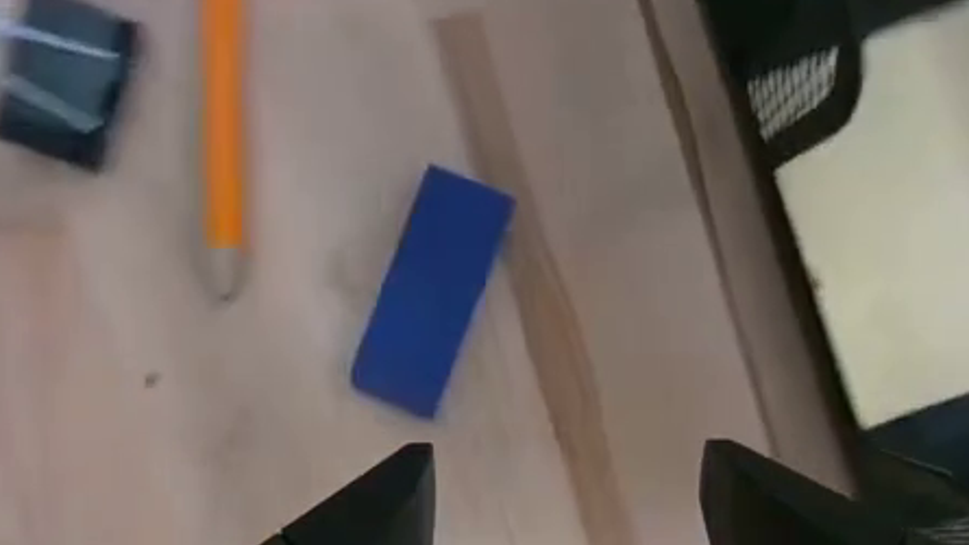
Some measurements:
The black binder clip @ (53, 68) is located 13.5 centimetres from the end effector's fingertips.
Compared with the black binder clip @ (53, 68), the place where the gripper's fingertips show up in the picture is lower.
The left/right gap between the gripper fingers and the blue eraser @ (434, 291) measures 2.8 centimetres left.
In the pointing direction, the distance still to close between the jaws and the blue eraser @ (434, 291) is 4.5 centimetres.
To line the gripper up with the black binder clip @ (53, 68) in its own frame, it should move 10.5 centimetres left and 6.1 centimetres up.
